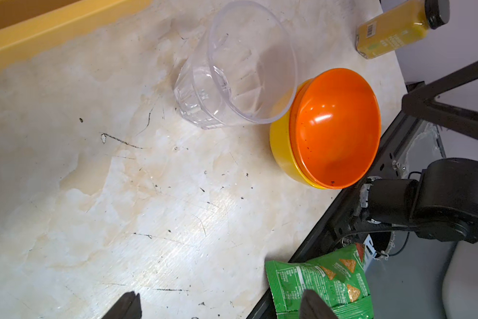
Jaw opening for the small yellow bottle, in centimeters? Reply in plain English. It measures about 5.4 centimetres.
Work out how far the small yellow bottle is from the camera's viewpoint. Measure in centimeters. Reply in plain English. It's roughly 34.7 centimetres from the lens.
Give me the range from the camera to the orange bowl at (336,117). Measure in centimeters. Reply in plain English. That's 28.3 centimetres.
